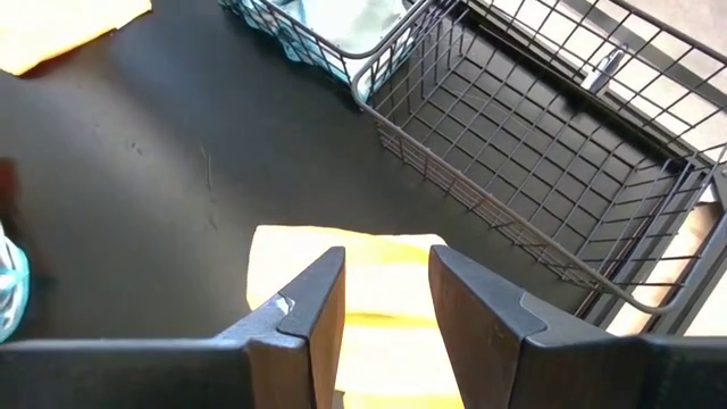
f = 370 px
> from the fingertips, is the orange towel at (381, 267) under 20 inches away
Yep
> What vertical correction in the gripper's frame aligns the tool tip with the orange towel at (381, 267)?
Down 5.0 inches
